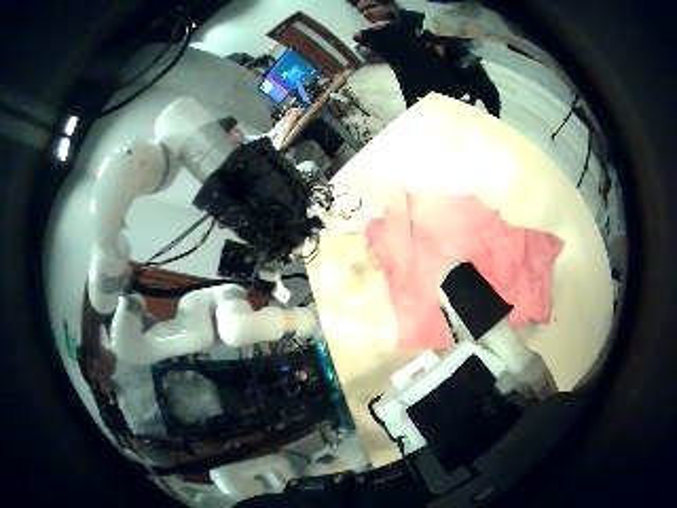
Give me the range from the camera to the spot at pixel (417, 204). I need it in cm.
29.8 centimetres
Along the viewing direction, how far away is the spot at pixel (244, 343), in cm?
31.0 centimetres
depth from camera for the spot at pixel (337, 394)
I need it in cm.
39.4 centimetres
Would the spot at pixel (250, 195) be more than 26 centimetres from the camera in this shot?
no
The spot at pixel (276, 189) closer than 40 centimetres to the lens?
yes
